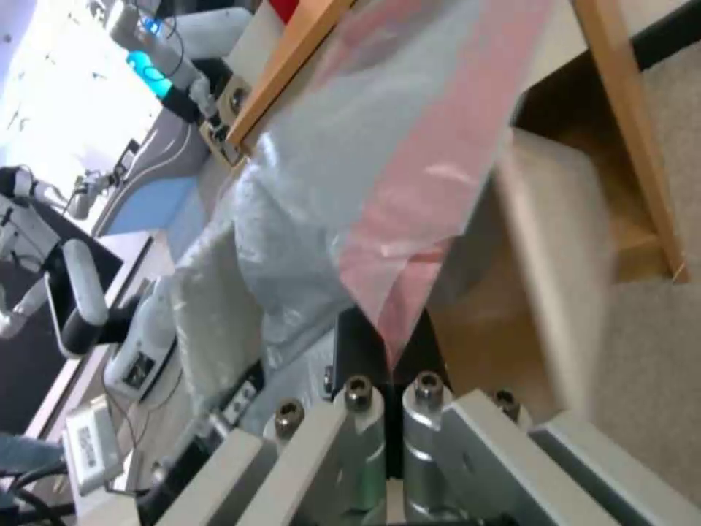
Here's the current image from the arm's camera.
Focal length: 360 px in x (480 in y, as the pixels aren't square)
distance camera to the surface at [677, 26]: 558 mm
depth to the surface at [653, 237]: 419 mm
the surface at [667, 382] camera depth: 398 mm
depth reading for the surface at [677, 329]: 412 mm
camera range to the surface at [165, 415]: 1486 mm
